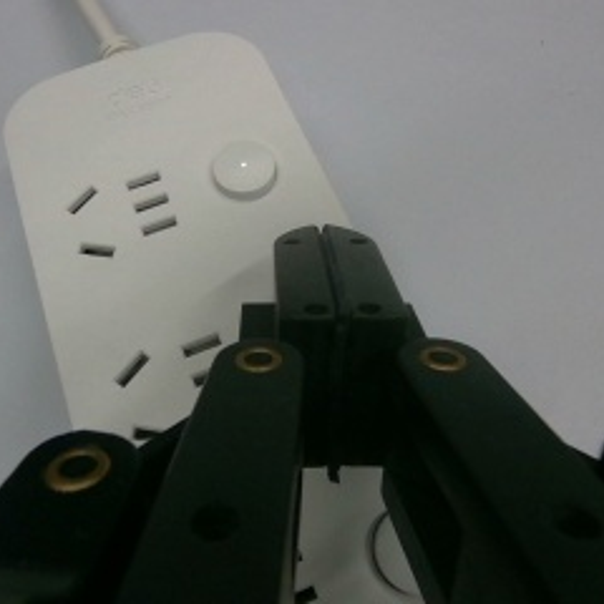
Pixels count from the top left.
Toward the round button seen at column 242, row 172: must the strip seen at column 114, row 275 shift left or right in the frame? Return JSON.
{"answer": "right"}
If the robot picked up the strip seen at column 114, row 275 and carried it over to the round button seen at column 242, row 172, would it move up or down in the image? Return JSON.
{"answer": "up"}
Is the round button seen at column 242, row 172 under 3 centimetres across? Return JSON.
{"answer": true}
